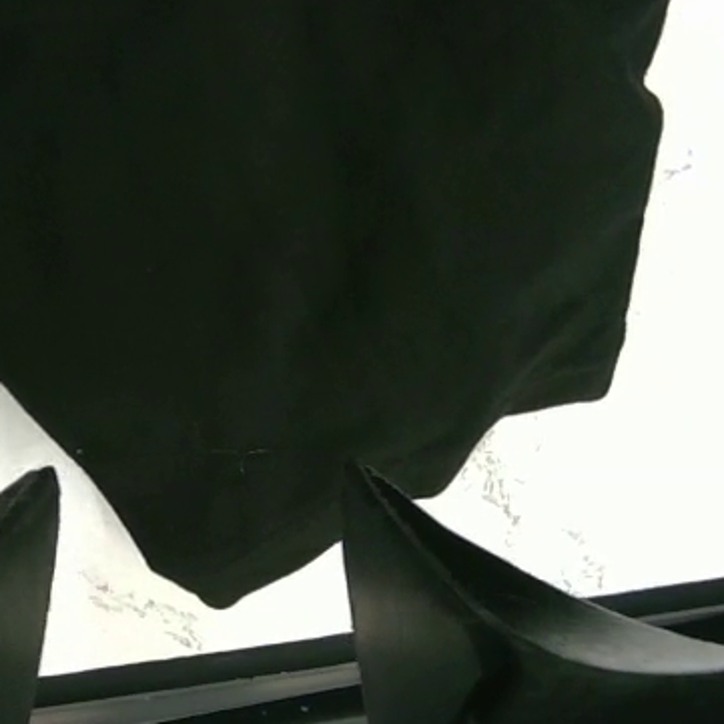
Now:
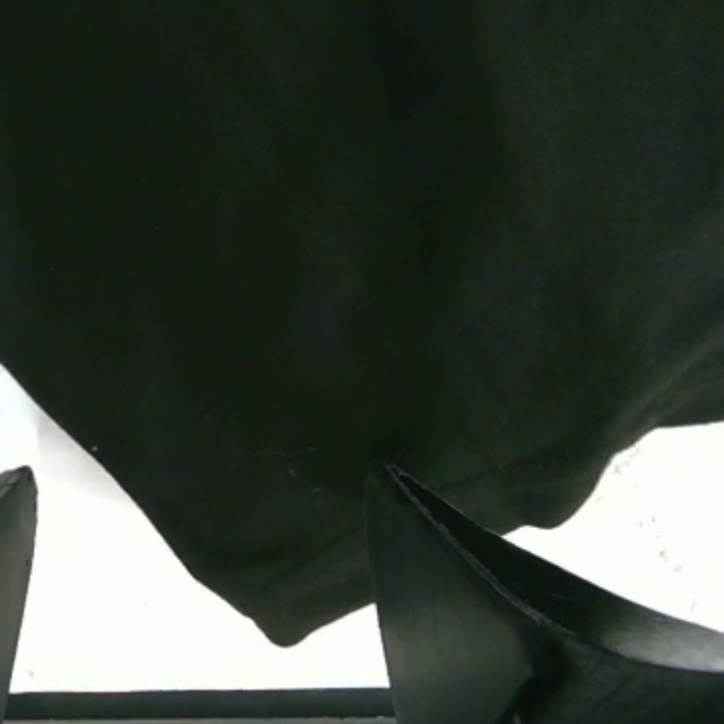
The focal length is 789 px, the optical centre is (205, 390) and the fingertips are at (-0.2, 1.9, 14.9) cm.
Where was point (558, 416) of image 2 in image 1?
[446, 410]
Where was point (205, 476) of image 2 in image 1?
[169, 473]
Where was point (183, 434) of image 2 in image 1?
[154, 438]
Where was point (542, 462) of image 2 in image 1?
[434, 448]
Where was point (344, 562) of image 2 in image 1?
[282, 546]
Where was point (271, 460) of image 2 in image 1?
[225, 459]
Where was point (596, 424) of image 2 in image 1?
[472, 416]
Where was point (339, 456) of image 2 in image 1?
[282, 454]
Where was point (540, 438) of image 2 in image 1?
[434, 430]
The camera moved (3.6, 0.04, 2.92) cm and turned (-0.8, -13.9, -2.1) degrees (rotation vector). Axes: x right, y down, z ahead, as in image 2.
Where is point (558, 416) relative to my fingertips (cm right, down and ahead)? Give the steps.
Match in image 1: (446, 410)
Lens distortion: small
Without the rotation = (446, 410) rotated by (0.8, 13.9, 2.1) degrees = (676, 414)
Disparity in x = 676 - 558 = 118 px
Pixels from centre = 676 - 205 = 471 px
Depth = (focal length * move right - pixels from centre * move ahead) / disparity = (789 * 3.6 - 471 * 2.92) / 118 = (2840.4 - 1375.32) / 118 = 1465.08 / 118 = 12.4 cm
Right of the camera = (x - centre x) * depth / focal length = (558 - 205) * 12.4 / 789 = 5.5 cm
Down from the camera = (y - centre y) * depth / focal length = (416 - 390) * 12.4 / 789 = 0.4 cm
Offset = (right, down, depth) - fingertips = (5.5, 0.4, 12.4) - (-0.2, 1.9, 14.9) = (5.7, -1.5, -2.5) cm
Is that point where the fingertips would close? no
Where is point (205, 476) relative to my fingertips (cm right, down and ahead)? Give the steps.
Match in image 1: (169, 473)
Lens distortion: small
Without the rotation = (169, 473) rotated by (0.8, 13.9, 2.1) degrees = (359, 465)
Disparity in x = 359 - 205 = 154 px
Pixels from centre = 359 - 205 = 154 px
Depth = (focal length * move right - pixels from centre * move ahead) / disparity = (789 * 3.6 - 154 * 2.92) / 154 = (2840.4 - 449.68) / 154 = 2390.72 / 154 = 15.5 cm
Right of the camera = (x - centre x) * depth / focal length = (205 - 205) * 15.5 / 789 = 0.0 cm
Down from the camera = (y - centre y) * depth / focal length = (476 - 390) * 15.5 / 789 = 1.7 cm
Offset = (right, down, depth) - fingertips = (0.0, 1.7, 15.5) - (-0.2, 1.9, 14.9) = (0.2, -0.2, 0.6) cm
Is that point where the fingertips would close? yes
